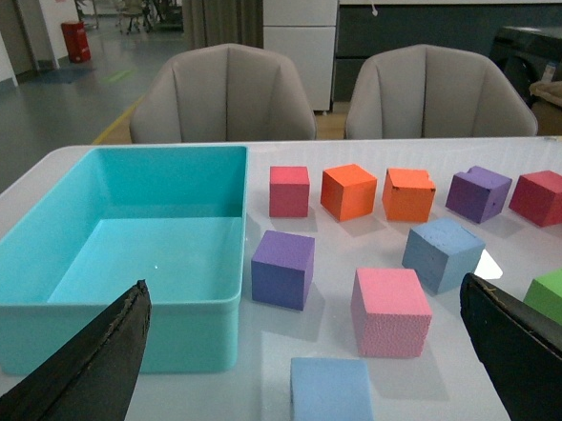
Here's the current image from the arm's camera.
Q1. Please report the up or down distance, in the wrist camera image, between the gripper's pointing line and the teal bin at 195,336. (in centimeters) Format: JSON Count up as positive.
A1. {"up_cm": -19.3}

Q2. Along the gripper's axis, how far is the teal bin at 195,336 ahead of the jaws (centimeters)? Format: JSON
A2. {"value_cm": 14.3}

Q3. What's the horizontal offset of the teal bin at 195,336 from the tool tip in this view (centimeters)? Format: JSON Count right as positive.
A3. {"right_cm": -6.4}

